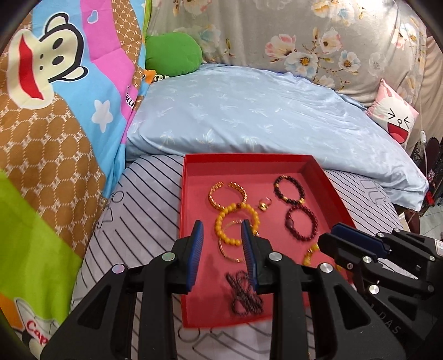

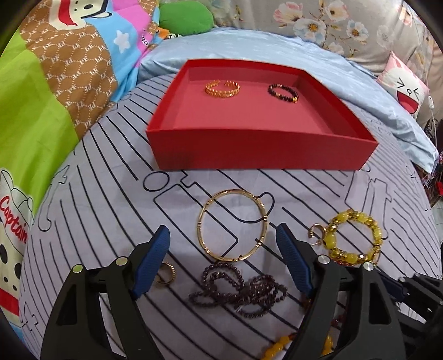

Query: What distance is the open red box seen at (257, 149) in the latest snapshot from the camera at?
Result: About 14.0cm.
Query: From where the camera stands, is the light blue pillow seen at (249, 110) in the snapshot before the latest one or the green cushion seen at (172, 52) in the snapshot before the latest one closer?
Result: Closer: the light blue pillow
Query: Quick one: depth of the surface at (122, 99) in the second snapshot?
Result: Somewhere near 26.3cm.
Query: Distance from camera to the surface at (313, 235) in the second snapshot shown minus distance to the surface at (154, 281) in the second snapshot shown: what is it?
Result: 2.3cm more distance.
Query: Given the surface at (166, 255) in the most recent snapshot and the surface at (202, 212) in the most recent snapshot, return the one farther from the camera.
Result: That would be the surface at (202, 212) in the most recent snapshot.
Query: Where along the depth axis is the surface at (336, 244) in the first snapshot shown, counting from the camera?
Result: Looks like 10.0cm.
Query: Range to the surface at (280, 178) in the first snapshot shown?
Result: It's 30.5cm away.
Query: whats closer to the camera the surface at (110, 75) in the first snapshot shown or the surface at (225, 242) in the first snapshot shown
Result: That would be the surface at (225, 242) in the first snapshot shown.
